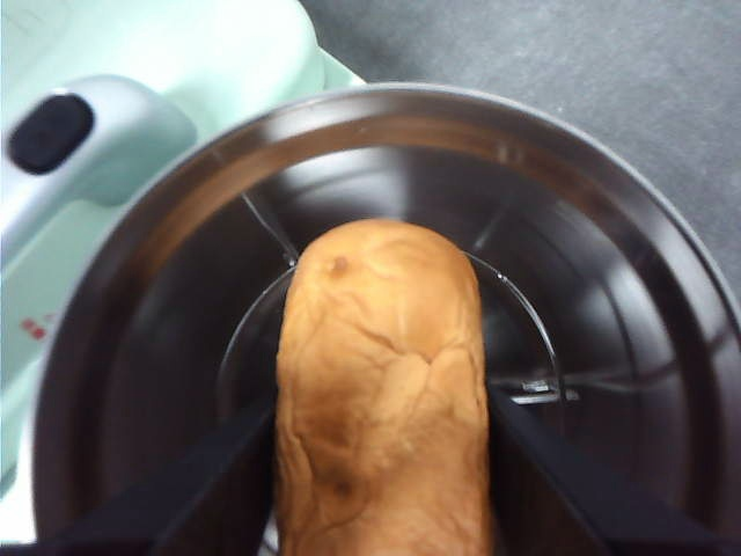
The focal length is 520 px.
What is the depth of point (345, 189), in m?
0.130
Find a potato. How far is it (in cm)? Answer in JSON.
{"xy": [381, 393], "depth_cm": 9.3}
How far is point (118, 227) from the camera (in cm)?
11.1
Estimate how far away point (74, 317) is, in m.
0.109
